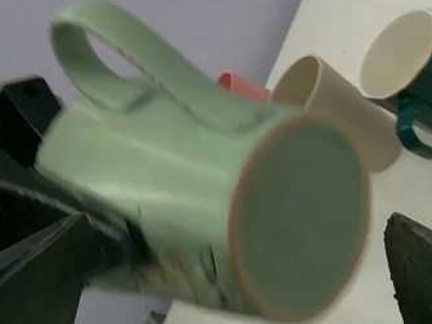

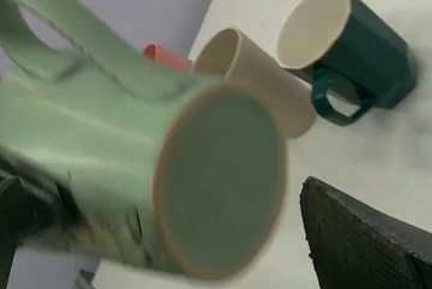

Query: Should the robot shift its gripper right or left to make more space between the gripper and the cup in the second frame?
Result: left
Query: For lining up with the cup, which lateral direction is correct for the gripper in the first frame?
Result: right
